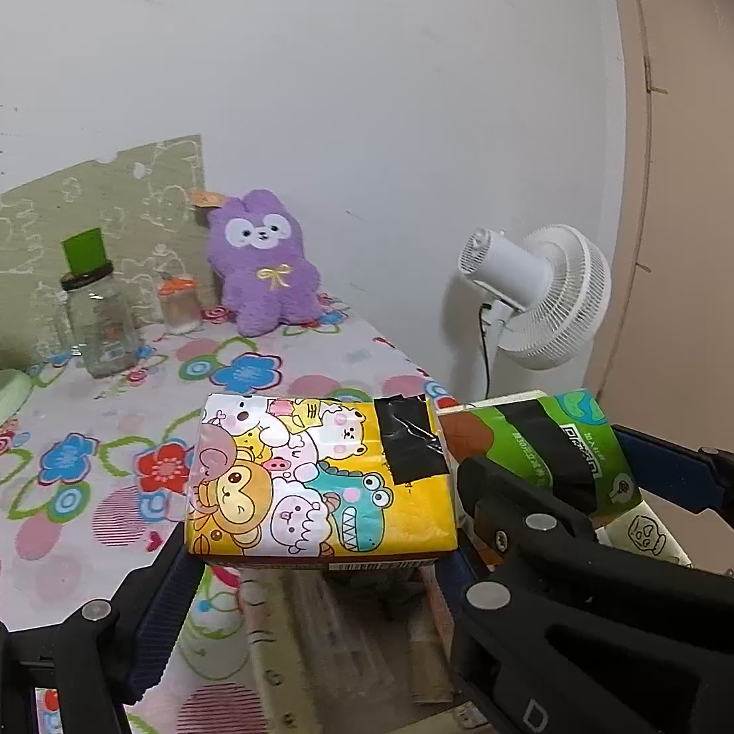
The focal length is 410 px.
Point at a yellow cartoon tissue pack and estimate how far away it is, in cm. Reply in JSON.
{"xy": [319, 476], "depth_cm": 11.1}
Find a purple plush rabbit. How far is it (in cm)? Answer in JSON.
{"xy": [264, 271], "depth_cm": 49.7}
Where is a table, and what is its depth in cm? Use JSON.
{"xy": [62, 450], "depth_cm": 37.2}
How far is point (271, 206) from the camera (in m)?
0.53
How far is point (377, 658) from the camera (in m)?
0.18
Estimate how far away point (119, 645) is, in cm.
6.3
